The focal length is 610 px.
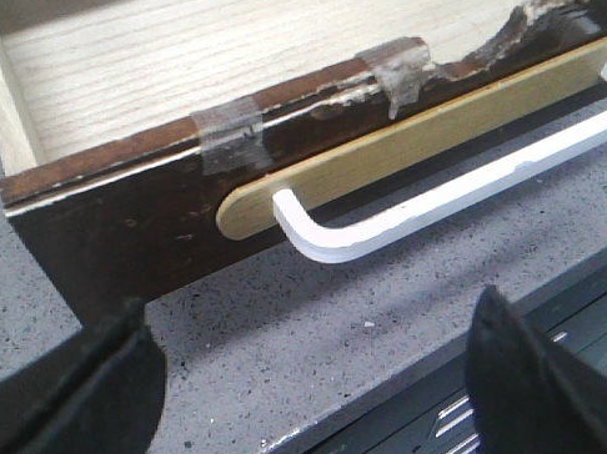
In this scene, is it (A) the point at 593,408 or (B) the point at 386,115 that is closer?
(A) the point at 593,408

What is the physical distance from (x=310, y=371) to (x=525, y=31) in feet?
0.67

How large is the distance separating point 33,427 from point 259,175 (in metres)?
0.13

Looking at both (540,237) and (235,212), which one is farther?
(540,237)

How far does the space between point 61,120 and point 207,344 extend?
0.14 meters

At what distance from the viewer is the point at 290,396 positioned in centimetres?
32.6

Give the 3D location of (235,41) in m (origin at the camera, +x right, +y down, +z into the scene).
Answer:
(-0.034, -0.091, 0.300)

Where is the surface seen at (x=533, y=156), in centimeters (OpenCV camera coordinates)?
(8.3, -2.5, 21.8)

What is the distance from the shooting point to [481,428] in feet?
0.37

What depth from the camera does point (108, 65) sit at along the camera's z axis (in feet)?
0.97

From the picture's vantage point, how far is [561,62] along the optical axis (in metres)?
0.23

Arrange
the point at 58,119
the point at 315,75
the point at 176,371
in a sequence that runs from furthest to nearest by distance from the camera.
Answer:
1. the point at 176,371
2. the point at 58,119
3. the point at 315,75

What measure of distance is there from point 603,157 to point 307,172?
0.28 meters

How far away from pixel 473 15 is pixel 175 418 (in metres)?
0.26

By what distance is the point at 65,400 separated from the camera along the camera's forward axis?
8.4 centimetres

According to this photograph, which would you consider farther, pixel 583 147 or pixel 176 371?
pixel 176 371

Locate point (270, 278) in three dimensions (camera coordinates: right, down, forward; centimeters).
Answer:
(-2.0, 3.1, 36.6)

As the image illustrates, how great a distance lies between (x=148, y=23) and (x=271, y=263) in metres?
0.15

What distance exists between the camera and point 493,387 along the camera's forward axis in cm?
10.5

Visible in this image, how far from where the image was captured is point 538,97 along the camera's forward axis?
0.24 m

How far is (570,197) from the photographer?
0.39 meters

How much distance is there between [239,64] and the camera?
0.29 metres

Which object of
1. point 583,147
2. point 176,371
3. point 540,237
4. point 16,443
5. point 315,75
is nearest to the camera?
point 16,443
